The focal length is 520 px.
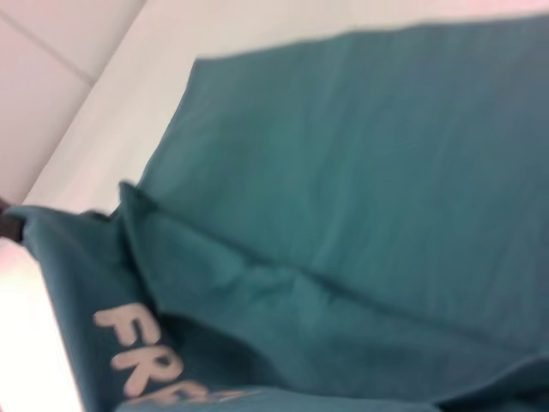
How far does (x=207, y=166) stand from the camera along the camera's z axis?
0.56 meters

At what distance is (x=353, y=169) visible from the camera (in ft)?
1.37

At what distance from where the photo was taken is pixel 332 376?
0.34m

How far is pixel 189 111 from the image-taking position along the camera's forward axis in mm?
643

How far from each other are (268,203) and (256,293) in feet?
0.30

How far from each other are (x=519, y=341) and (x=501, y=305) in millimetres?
22

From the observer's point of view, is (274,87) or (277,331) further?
(274,87)

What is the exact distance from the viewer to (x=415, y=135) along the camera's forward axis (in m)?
0.40

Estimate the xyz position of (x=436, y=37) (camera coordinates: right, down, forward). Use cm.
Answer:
(12.9, -13.9, 43.0)

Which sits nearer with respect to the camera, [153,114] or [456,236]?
[456,236]

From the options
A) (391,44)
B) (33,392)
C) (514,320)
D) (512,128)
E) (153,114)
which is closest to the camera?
(514,320)

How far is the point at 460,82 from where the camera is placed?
39.2 centimetres

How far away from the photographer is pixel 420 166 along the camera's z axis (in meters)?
0.38

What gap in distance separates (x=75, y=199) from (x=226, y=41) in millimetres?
306

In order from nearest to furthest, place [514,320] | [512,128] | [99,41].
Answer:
1. [514,320]
2. [512,128]
3. [99,41]

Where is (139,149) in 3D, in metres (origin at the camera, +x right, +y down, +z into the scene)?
(-0.184, -0.076, 0.684)

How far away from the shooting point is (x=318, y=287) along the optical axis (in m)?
0.38

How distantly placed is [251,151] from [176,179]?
105 millimetres

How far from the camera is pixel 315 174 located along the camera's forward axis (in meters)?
0.45

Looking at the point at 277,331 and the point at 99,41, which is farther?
the point at 99,41

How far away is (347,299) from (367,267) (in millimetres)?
27

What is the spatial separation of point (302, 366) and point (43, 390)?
1.177 ft

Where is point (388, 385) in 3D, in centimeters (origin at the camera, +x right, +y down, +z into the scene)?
(6.6, 10.8, 31.6)
